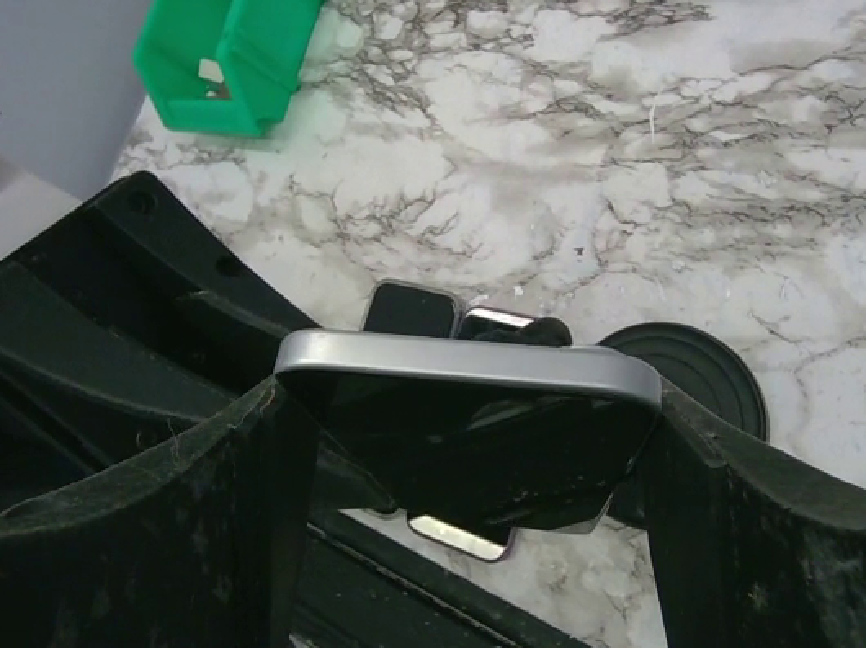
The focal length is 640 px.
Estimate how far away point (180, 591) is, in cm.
8.1
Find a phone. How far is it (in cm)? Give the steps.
Location: (481, 431)
Edge pixels: (321, 424), (642, 444)
Span in the image = √((642 − 321)² + (444 − 424)²) = 322 px
Physical span ≈ 6.5 cm
Depth = focal length × physical span ÷ span in the image = 640 × 6.5 ÷ 322 = 12.9 cm
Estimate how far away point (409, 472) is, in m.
0.150
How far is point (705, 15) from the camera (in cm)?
40.2
